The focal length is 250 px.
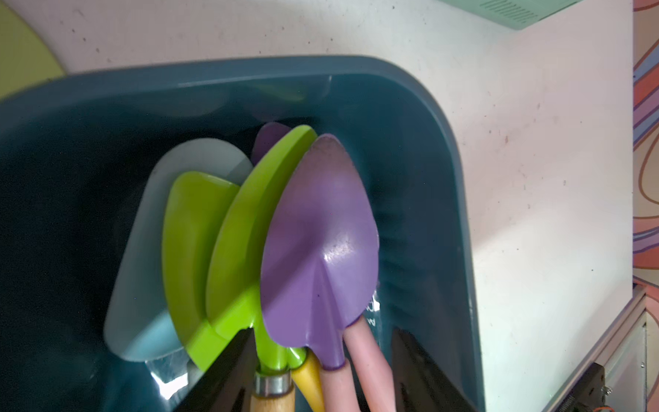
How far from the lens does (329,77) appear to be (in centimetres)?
8.7

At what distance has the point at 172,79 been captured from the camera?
63 millimetres

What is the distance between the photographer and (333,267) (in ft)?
0.420

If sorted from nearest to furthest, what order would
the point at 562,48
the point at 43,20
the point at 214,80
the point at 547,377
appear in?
the point at 214,80 → the point at 43,20 → the point at 562,48 → the point at 547,377

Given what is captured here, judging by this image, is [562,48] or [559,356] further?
[559,356]

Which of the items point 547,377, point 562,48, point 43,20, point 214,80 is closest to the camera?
point 214,80

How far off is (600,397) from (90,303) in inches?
23.55

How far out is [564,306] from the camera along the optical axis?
32.3 cm

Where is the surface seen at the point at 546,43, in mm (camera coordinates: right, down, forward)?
(218, -153, 255)

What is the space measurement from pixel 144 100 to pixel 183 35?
0.070m

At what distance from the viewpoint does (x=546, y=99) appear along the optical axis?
10.38 inches

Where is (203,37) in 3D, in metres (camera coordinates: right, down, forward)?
(-0.061, -0.076, 0.117)

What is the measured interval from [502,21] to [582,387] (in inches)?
17.63

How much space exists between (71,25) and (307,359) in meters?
0.177

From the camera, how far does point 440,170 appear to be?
4.73 inches

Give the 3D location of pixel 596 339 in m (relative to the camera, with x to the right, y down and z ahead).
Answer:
(0.392, 0.184, 0.379)

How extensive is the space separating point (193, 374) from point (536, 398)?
0.393m

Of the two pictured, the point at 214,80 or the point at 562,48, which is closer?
the point at 214,80

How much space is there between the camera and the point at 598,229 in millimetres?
351

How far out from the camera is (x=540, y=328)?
299 millimetres

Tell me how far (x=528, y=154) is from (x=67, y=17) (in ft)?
1.131

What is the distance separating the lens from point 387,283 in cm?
17.6

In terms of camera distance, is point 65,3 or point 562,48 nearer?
point 65,3
